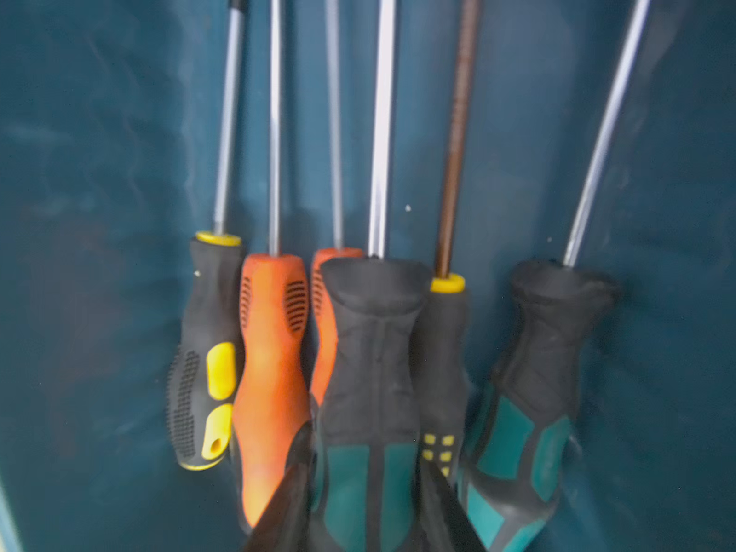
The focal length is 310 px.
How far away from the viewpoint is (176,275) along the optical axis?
0.352 feet

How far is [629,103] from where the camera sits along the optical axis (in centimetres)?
8.6

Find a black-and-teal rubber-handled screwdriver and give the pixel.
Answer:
[371,335]

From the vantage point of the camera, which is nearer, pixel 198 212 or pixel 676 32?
pixel 676 32

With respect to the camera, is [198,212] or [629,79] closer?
[629,79]

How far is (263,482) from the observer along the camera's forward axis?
10.1cm

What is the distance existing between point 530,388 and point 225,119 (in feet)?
0.401

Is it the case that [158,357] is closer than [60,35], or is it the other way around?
[60,35]

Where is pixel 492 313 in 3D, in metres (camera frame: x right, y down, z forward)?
(0.043, 0.012, 0.108)

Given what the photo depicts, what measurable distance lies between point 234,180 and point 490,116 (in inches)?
3.32

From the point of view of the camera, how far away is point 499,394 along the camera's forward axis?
9.7 cm

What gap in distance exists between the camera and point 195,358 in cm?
10.2

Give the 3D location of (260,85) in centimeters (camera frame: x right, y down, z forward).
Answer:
(-3.4, -5.5, 10.0)

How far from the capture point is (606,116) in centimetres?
8.8

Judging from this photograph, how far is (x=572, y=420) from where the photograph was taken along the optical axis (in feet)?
0.296

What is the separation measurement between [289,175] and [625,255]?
10.6 centimetres

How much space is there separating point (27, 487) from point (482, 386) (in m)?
0.133

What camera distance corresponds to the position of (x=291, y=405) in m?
0.105
